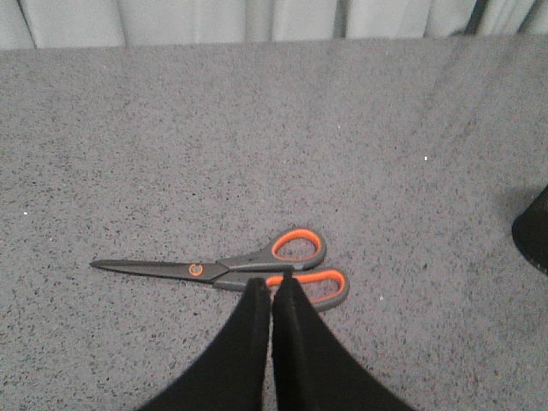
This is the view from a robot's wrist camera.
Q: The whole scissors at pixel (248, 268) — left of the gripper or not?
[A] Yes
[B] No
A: A
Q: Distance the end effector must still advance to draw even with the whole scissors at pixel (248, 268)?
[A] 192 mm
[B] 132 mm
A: A
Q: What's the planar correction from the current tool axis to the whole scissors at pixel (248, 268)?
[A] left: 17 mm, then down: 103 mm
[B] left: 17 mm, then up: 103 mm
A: A
